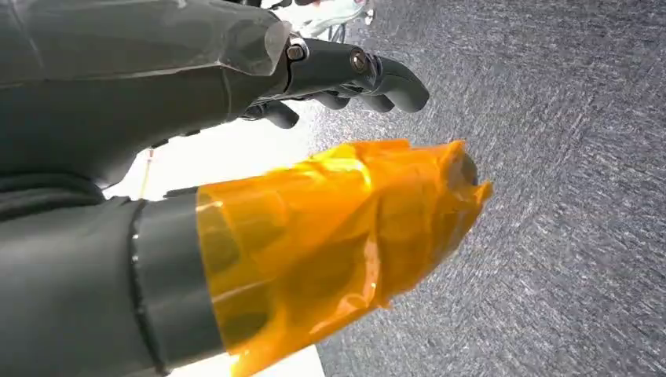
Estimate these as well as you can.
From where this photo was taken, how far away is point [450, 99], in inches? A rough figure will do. Roughly 32 inches.
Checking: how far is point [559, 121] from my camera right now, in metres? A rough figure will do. Roughly 0.57 metres.
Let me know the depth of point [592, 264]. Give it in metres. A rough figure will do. Roughly 0.50 metres.
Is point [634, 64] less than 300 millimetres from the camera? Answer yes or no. No.
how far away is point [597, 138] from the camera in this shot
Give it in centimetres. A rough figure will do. Roughly 52 centimetres.
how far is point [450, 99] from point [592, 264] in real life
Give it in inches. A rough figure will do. Roughly 19 inches.
